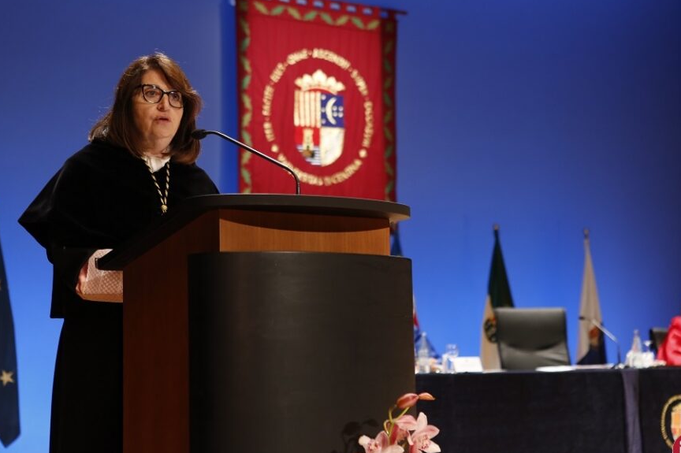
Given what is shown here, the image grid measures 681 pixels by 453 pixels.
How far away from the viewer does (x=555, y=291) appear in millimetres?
8097

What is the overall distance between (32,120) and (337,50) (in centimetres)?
243

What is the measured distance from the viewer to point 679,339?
600cm

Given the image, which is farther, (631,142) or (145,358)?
(631,142)

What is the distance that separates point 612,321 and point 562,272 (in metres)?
0.70

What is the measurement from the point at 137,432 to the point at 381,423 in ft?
1.48

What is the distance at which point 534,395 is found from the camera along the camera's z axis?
13.1 feet

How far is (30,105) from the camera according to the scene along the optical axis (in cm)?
622

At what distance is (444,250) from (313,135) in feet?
5.13

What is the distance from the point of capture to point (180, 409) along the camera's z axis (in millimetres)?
1352

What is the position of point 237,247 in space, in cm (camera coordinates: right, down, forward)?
(-15, 3, 129)

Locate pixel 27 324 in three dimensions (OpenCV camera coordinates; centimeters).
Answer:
(-210, 66, 606)

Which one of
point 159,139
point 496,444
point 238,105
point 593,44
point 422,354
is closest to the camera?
point 159,139

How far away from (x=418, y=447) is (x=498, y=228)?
667cm

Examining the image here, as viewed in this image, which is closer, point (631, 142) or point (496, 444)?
point (496, 444)

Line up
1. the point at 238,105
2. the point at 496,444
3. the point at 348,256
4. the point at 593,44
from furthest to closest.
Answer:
the point at 593,44, the point at 238,105, the point at 496,444, the point at 348,256

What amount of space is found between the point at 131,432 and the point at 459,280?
6291mm

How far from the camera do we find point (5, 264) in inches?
236

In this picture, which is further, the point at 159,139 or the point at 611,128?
the point at 611,128

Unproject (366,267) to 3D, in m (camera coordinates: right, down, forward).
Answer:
(0.04, 0.06, 1.35)

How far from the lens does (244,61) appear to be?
22.4 feet

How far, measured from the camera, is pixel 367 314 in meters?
1.35

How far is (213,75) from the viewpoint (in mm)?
6861
